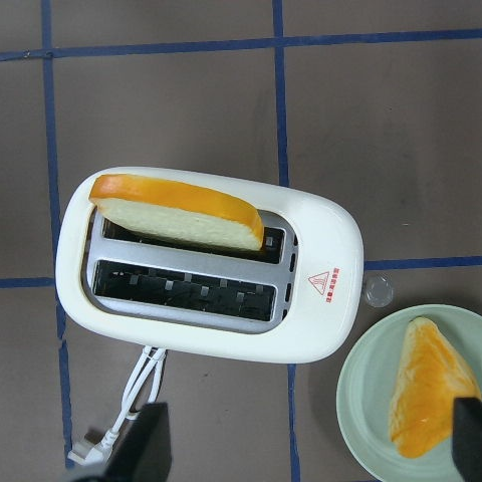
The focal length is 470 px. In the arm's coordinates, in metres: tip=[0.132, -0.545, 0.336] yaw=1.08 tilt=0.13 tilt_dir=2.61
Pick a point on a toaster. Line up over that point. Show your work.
Toaster: at (278, 303)
Going straight down, the gripper lands at: (289, 327)
Offset right in the image ≈ -0.008 m
Offset up in the image ≈ 0.017 m
Image right, in the arm's axes = (cos(yaw), sin(yaw)) = (cos(1.08), sin(1.08)) = (0.471, 0.882)
Image up, in the arm's axes = (-sin(yaw), cos(yaw)) = (-0.882, 0.471)
Move = offset right × image right + offset up × image up = -0.008 × (0.471, 0.882) + 0.017 × (-0.882, 0.471) = (-0.019, 0.001) m
Goal = tip + move = (0.132, -0.545) + (-0.019, 0.001) = (0.113, -0.544) m
Distance to move = √((-0.019)² + 0.001²) = 0.019 m
Already lined up (within 0.02 m)? 0.019 < 0.02, so yes
